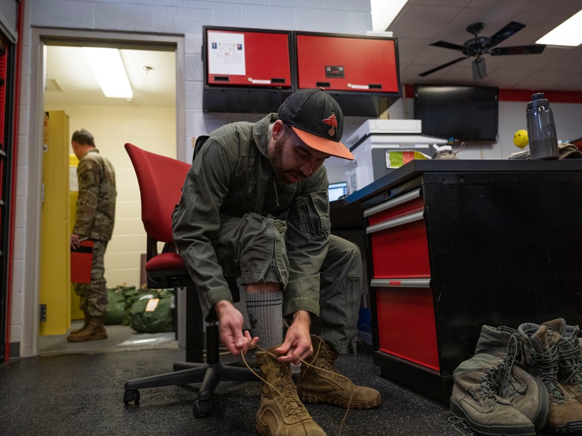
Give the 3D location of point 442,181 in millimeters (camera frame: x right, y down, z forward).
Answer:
(434, -105, 1213)

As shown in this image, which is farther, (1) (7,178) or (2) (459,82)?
(2) (459,82)

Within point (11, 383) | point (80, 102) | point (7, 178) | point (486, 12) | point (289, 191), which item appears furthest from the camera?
point (80, 102)

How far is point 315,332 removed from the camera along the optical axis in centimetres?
129

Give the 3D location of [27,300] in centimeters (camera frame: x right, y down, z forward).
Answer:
(-147, 46, 229)

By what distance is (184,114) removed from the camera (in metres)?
2.54

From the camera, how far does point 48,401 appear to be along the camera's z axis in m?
1.37

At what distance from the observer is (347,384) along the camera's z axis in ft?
3.98

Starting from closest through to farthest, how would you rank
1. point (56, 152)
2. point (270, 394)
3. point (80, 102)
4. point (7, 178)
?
point (270, 394)
point (7, 178)
point (56, 152)
point (80, 102)

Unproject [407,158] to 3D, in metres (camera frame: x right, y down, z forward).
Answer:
(0.58, -0.30, 2.09)

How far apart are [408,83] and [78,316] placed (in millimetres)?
4725

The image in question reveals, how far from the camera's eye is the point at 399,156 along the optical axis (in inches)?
82.5

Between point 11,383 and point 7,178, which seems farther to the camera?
point 7,178

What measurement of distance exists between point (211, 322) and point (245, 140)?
55cm

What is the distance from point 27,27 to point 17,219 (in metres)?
1.16

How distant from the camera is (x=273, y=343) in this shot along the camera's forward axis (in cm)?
101

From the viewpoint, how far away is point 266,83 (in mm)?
2393

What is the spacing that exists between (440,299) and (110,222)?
104 inches

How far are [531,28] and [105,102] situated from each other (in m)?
4.80

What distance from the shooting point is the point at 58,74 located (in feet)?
14.2

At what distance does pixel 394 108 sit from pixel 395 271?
4.30m

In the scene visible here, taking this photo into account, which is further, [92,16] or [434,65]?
[434,65]

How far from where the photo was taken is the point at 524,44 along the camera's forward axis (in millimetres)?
4687
